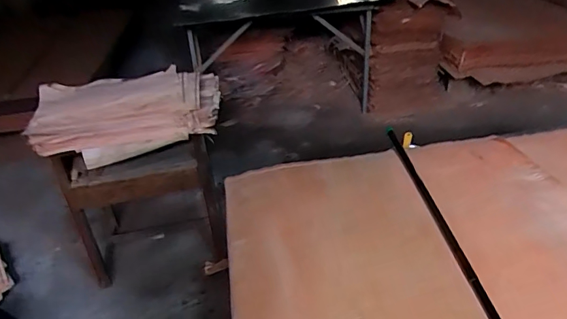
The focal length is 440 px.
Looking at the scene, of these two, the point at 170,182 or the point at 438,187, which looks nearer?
the point at 438,187

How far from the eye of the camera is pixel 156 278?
78.73 inches

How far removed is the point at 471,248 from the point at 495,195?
0.768ft

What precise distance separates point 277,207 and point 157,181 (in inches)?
33.64

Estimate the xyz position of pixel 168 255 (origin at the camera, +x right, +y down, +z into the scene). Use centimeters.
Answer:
(-55.8, 46.3, 214.8)

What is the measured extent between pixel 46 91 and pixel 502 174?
5.647ft

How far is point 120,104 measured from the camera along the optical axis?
1.743 metres

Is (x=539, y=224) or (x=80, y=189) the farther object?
(x=80, y=189)

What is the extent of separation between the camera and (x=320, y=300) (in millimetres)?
863

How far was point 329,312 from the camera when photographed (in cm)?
82.9

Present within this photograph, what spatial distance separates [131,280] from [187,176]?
1.865ft

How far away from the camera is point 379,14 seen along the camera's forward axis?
262.0 centimetres

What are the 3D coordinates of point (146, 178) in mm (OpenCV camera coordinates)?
(-547, 77, 1777)

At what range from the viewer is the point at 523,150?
3.887 feet

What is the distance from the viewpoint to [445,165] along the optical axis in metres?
1.183

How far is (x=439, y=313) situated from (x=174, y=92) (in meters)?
1.325

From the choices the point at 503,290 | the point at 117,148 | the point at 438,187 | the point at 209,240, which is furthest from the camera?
the point at 209,240

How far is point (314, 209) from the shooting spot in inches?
43.05

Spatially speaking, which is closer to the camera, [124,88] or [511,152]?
[511,152]

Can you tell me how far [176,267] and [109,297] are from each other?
1.010ft

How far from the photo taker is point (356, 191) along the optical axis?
3.688 feet

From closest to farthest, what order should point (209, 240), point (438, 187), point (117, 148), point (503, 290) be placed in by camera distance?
point (503, 290) → point (438, 187) → point (117, 148) → point (209, 240)

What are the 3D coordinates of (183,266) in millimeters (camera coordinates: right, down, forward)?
(-457, 486, 2023)
